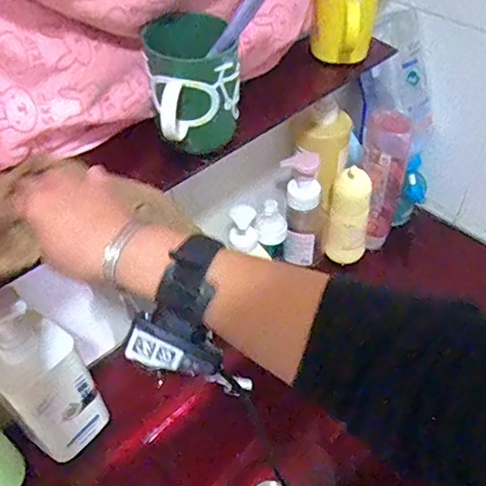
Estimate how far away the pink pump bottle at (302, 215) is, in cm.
72.5
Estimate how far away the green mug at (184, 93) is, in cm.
44.4
